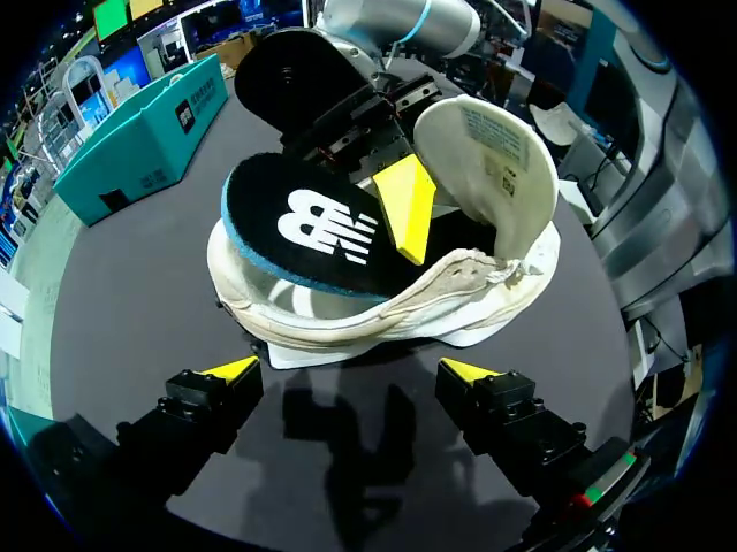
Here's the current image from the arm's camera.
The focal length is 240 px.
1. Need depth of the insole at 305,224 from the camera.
~0.081 m.
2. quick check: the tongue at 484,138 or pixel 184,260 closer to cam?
The tongue at 484,138.
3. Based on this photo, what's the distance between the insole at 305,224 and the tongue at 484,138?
~0.080 m.
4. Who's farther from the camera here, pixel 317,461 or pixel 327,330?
Pixel 317,461.
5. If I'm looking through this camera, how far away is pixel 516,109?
~1.949 m.
